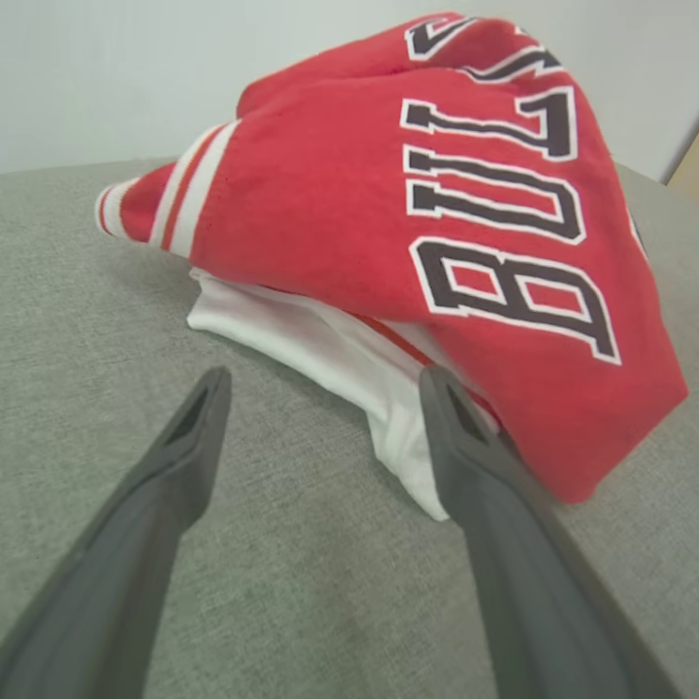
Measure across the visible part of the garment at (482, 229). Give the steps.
Physical size ≈ 19.4 cm
Edges: (245, 90), (669, 339)
Apparent size = √((669 - 245)² + (339 - 90)²) = 492 px
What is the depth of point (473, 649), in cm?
13.2
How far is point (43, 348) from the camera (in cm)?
17.2
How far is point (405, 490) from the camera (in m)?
0.160
